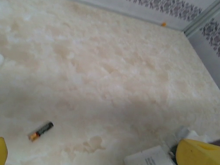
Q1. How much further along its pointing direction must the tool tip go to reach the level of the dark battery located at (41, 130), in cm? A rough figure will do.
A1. 15

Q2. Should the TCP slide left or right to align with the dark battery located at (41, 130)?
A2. left

